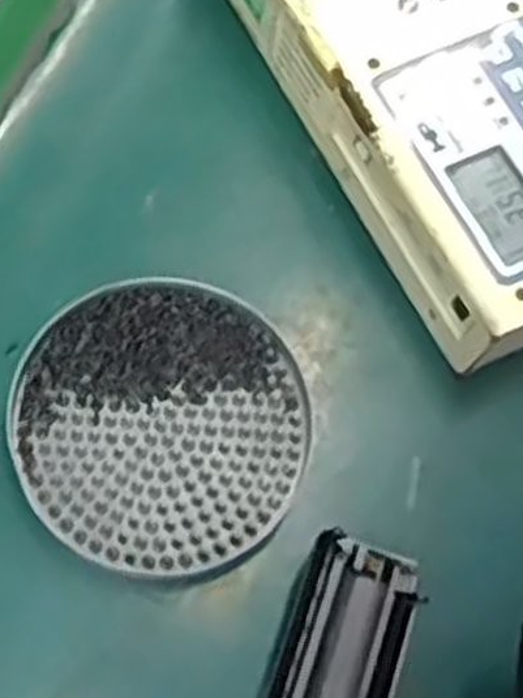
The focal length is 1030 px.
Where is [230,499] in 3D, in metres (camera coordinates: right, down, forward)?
(-0.012, 0.056, 0.393)

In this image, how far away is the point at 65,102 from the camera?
443 mm

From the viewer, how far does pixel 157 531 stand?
386mm

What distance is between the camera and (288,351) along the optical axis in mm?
413

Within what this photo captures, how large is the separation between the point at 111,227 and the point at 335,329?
103mm

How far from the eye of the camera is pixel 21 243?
0.423 m

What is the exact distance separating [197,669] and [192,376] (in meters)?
0.109

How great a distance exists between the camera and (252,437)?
0.402 metres

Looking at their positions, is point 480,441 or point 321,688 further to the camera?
point 480,441

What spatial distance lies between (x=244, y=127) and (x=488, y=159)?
0.349 ft

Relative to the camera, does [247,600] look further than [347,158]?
No

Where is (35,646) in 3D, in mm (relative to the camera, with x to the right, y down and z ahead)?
(-84, 111, 382)

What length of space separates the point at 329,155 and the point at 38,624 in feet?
0.749

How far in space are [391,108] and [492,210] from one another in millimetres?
56

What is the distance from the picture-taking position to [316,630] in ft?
1.256

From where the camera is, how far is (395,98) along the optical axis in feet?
1.355

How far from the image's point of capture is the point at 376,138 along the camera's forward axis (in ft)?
1.341

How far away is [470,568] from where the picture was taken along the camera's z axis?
15.75 inches

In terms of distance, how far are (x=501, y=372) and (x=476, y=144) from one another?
0.306ft

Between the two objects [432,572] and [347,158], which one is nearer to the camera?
[432,572]

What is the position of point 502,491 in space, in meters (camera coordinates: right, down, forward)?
(0.093, 0.055, 0.417)
